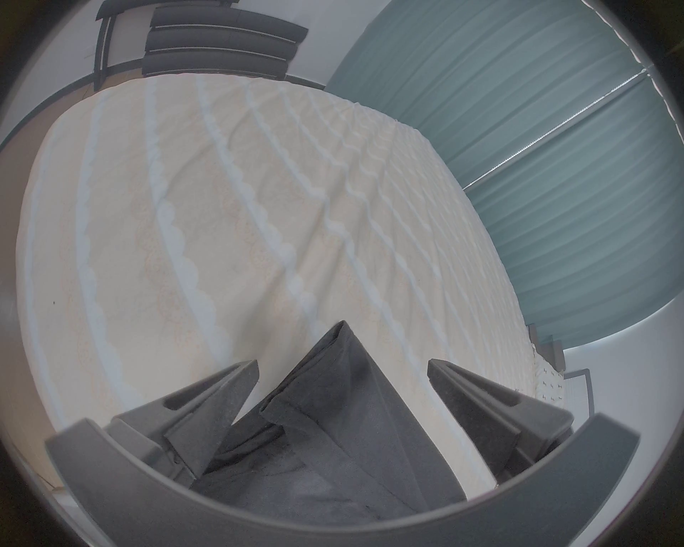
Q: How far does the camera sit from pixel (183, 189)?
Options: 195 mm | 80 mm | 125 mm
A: 125 mm
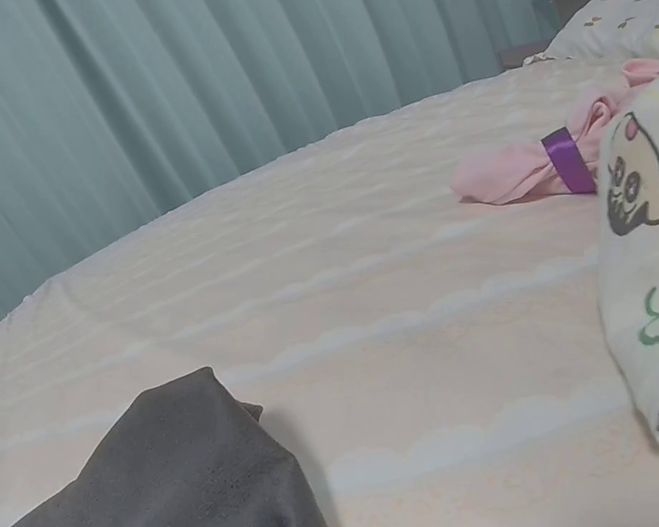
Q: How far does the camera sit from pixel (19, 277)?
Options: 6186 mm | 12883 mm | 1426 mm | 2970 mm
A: 1426 mm
